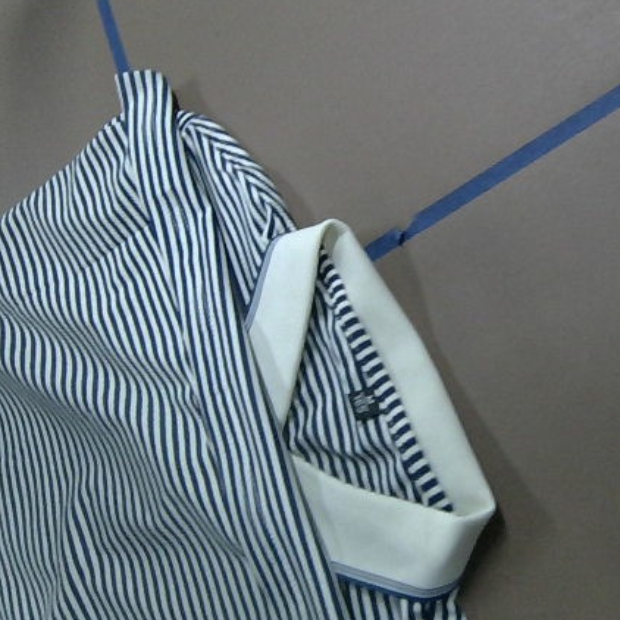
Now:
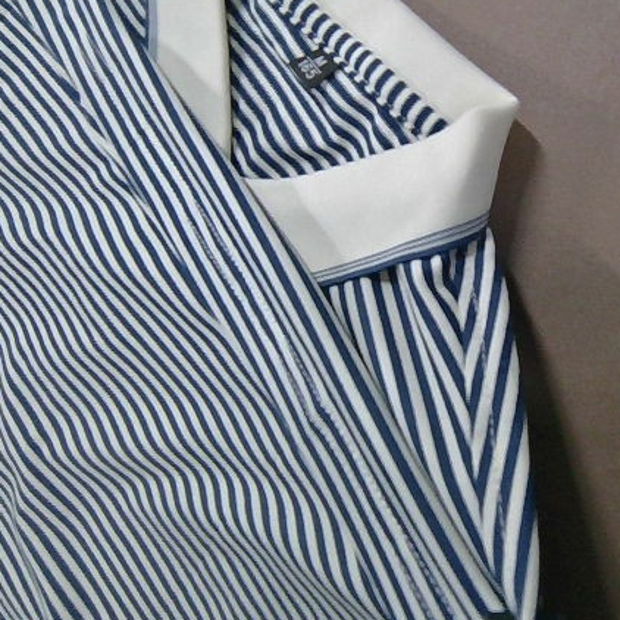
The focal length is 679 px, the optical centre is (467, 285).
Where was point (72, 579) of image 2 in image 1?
out of view
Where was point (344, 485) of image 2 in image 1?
out of view
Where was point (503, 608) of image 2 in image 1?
out of view
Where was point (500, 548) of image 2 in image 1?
out of view
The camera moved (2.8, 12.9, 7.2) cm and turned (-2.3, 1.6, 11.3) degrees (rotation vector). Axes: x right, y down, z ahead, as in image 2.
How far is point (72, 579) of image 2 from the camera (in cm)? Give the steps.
Same point in image 1: out of view, so can't triangulate
Estimated depth ≈ 26.7 cm
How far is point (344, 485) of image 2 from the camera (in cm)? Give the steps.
Same point in image 1: out of view, so can't triangulate
Estimated depth ≈ 20.9 cm
